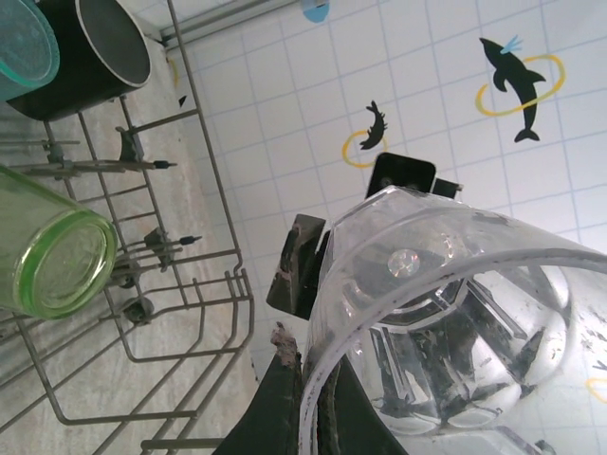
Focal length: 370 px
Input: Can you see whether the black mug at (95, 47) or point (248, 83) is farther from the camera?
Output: Point (248, 83).
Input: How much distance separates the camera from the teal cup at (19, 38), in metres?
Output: About 0.212 metres.
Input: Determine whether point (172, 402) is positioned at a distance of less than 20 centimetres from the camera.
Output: No.
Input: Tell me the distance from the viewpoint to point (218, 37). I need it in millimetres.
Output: About 687 millimetres.
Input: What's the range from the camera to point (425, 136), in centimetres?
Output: About 64.7 centimetres.
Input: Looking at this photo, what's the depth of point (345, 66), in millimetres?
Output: About 652 millimetres.
